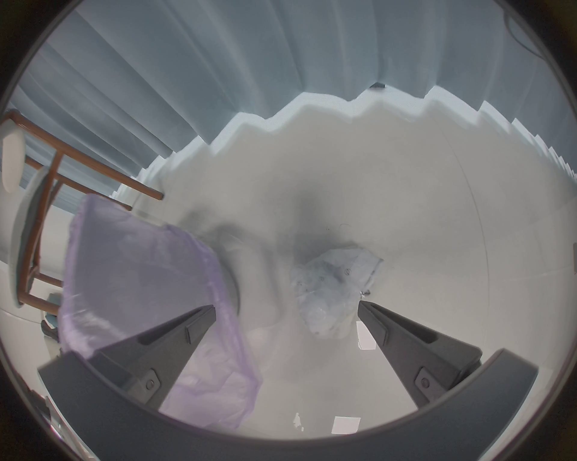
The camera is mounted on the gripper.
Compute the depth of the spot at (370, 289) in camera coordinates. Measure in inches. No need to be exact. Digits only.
7
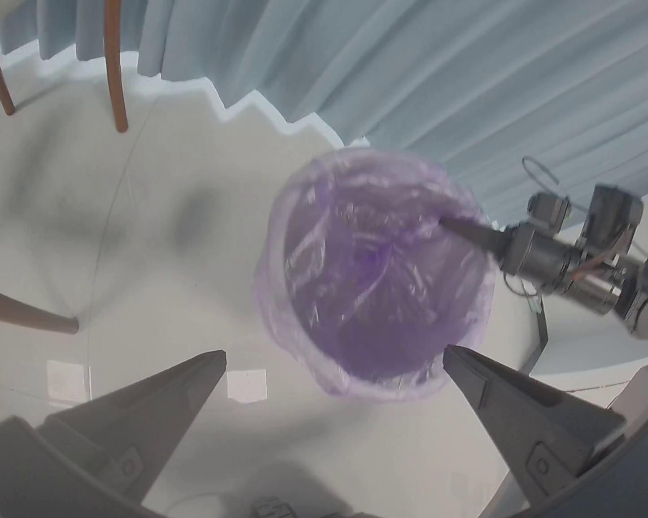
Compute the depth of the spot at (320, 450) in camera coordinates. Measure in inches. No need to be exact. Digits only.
17
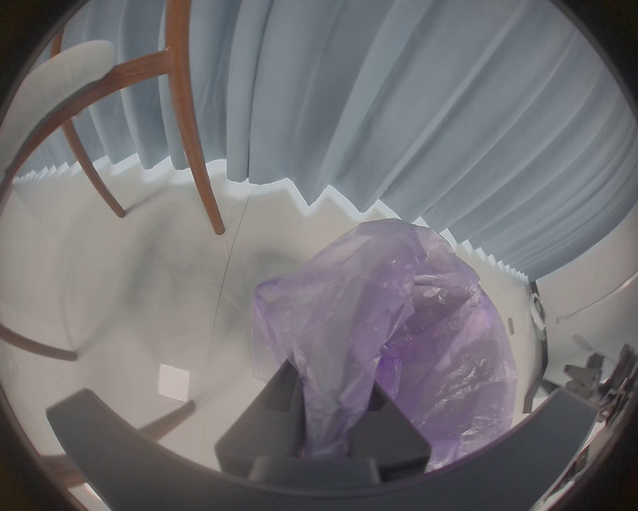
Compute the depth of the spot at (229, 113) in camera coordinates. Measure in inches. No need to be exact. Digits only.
11
